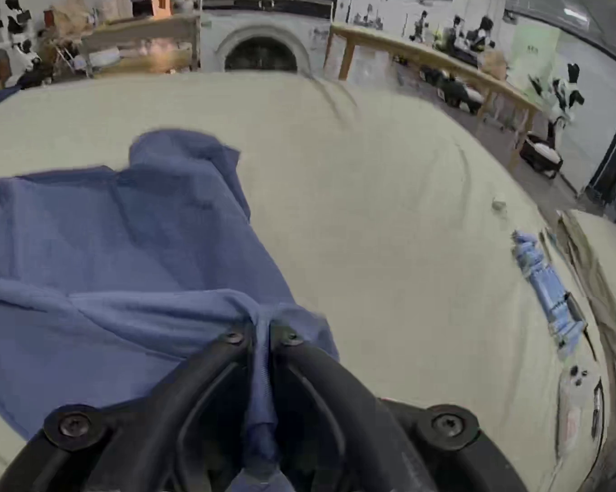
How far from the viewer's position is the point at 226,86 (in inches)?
20.86

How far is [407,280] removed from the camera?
0.850 ft

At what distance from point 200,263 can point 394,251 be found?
20.4 centimetres

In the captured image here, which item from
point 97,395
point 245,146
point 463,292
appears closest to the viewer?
point 97,395

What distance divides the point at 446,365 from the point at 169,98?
0.659 metres

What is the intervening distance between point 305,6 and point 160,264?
1181mm

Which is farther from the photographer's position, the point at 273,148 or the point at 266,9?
the point at 266,9

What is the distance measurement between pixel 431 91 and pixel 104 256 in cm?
482.9

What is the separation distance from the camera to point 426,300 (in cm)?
24.8

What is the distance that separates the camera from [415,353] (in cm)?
21.0

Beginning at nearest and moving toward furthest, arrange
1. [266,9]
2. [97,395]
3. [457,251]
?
[97,395] < [457,251] < [266,9]

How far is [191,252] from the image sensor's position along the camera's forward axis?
17.7 centimetres

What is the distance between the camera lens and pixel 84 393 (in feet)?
0.339

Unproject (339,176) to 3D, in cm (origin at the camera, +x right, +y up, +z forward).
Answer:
(4.5, 9.5, 34.7)

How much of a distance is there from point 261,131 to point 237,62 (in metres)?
0.888

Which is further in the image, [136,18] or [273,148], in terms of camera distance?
[136,18]

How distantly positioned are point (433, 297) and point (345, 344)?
11.4 centimetres

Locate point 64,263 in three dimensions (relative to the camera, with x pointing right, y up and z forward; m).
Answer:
(-0.195, -0.023, 0.144)

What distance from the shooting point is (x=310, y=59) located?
0.965m

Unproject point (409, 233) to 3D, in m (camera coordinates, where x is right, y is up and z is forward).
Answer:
(0.126, 0.013, 0.305)

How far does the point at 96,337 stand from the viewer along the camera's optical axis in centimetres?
12.5

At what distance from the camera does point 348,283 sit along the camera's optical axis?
0.242 m

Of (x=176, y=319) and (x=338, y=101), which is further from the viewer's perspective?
(x=338, y=101)
